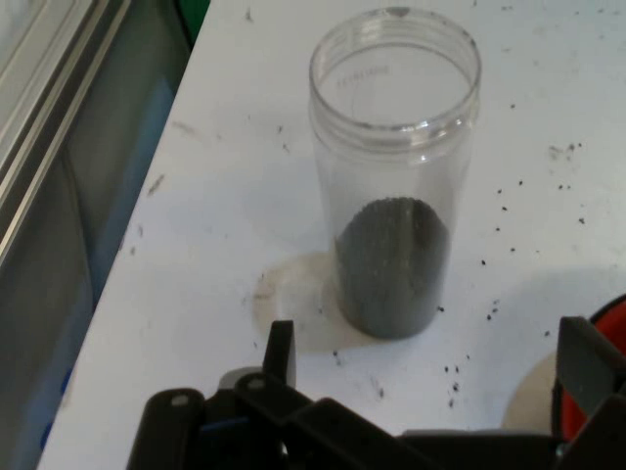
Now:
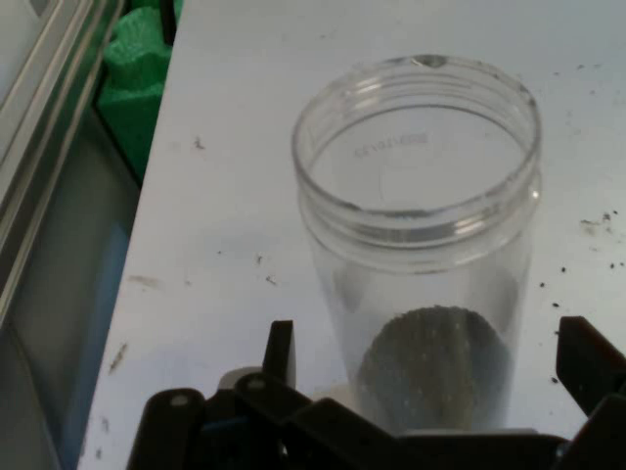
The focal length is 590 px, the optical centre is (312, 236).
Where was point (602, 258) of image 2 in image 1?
[555, 179]
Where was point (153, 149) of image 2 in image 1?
[207, 15]
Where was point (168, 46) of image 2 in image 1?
out of view
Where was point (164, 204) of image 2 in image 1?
[210, 67]
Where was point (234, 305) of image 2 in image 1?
[253, 162]
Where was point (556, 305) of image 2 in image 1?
[504, 208]
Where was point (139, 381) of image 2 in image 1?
[170, 205]
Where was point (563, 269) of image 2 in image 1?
[521, 183]
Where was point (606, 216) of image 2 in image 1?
[571, 147]
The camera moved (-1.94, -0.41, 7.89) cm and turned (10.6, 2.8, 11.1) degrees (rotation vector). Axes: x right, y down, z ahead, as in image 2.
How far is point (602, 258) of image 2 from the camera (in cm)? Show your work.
Match in image 1: (555, 179)
Lens distortion: small
With the camera's turn undone = (555, 179) rotated by (-10.6, -2.8, -11.1) degrees = (516, 246)
Shift in x = 516 − 602 = -86 px
Pixels from centre = 516 − 312 = 204 px
Depth = (focal length × move right − pixels from centre × move ahead) / shift = (590 × (-1.94) − 204 × 7.89) / (-86) = (-1144.6 − 1609.56) / (-86) = -2754.16 / (-86) = 32.0 cm
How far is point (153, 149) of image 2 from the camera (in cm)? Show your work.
Match in image 1: (207, 15)
Lens distortion: small
With the camera's turn undone = (207, 15) rotated by (-10.6, -2.8, -11.1) degrees = (154, 156)
Shift in y = 156 − 149 = 7 px, too small to triangulate
Estimated depth ≈ 46.1 cm
